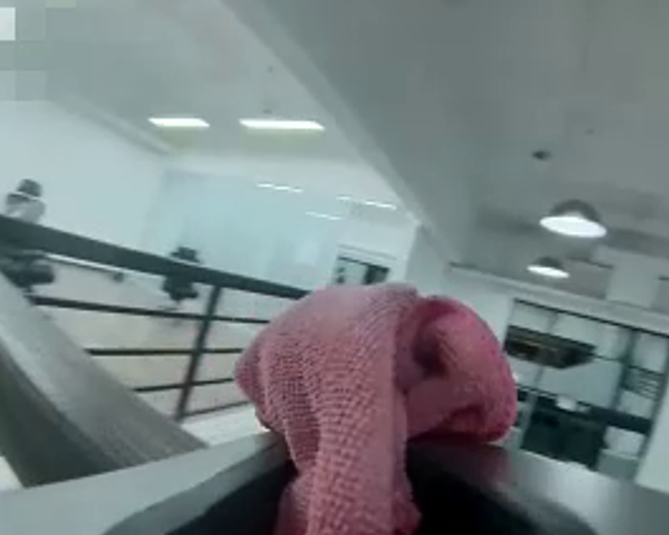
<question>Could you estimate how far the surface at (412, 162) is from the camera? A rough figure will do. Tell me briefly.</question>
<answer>12 feet.</answer>
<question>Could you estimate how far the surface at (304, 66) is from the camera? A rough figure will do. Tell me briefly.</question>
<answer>7 feet.</answer>
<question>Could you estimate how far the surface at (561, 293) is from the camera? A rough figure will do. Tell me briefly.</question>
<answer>23 feet.</answer>
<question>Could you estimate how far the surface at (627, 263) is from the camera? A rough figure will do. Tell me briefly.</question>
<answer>17 feet.</answer>
